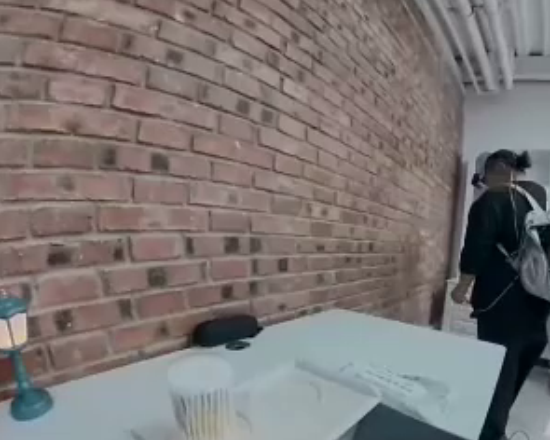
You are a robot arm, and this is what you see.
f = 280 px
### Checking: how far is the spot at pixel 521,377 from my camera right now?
I'd estimate 85.2 centimeters.

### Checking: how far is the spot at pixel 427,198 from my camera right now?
I'd estimate 170.4 centimeters.

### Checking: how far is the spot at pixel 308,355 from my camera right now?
I'd estimate 55.9 centimeters.

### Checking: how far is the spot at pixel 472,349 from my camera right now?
I'd estimate 53.3 centimeters.

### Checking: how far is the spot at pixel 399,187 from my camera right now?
I'd estimate 139.3 centimeters.

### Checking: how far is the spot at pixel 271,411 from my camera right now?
I'd estimate 24.9 centimeters.

